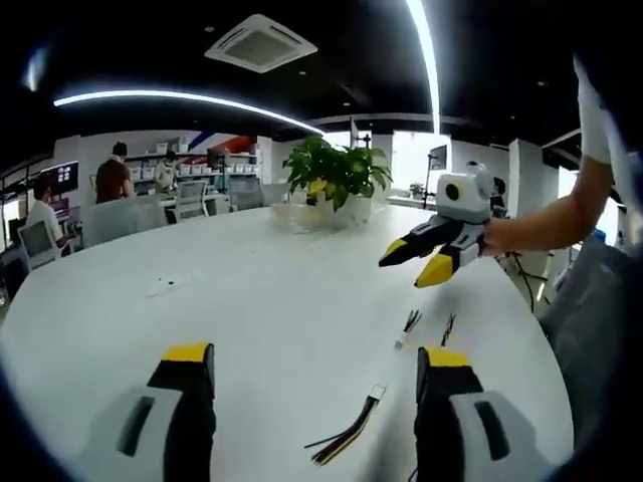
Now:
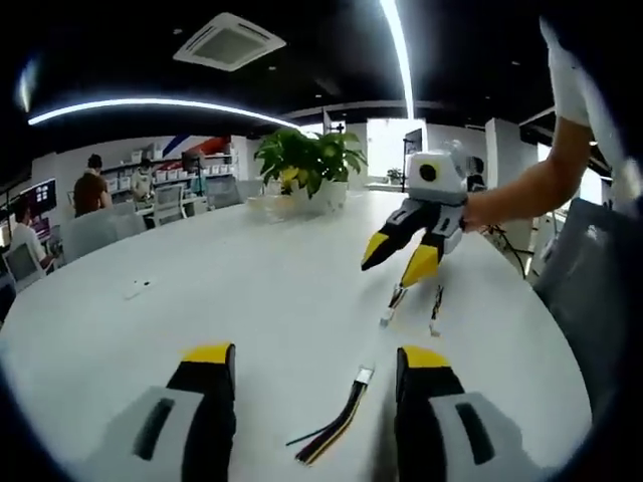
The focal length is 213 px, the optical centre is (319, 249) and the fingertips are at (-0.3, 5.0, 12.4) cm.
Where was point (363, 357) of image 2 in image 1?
[377, 374]
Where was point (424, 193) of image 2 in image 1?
[449, 211]
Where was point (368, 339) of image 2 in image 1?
[382, 358]
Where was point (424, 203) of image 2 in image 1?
[449, 220]
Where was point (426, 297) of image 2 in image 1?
[439, 316]
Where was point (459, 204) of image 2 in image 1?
[480, 223]
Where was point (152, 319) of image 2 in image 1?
[171, 319]
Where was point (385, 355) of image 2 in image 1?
[397, 374]
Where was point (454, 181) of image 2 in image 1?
[476, 201]
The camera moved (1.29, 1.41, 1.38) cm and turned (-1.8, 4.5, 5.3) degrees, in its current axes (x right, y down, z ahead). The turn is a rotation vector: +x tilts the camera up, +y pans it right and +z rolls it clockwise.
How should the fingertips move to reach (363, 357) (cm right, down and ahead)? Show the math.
Match in image 1: (377, 374)
Lens distortion: too large to triangulate
Depth by eye ~ 15.2 cm
Right of the camera ~ 3.6 cm
Down from the camera ~ 8.6 cm
From the fingertips = (right, down, depth) - fingertips = (3.6, 8.6, 15.2) - (-0.3, 5.0, 12.4) = (3.9, 3.6, 2.8) cm
Would the fingertips close on that exact spot? no
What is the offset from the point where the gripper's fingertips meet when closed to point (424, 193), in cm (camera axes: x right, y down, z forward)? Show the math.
Match in image 1: (449, 211)
Lens distortion: too large to triangulate
Depth by eye ~ 24.0 cm
Right of the camera ~ 13.4 cm
Down from the camera ~ -7.2 cm
From the fingertips = (right, down, depth) - fingertips = (13.4, -7.2, 24.0) - (-0.3, 5.0, 12.4) = (13.7, -12.2, 11.6) cm
Would the fingertips close on that exact spot? no
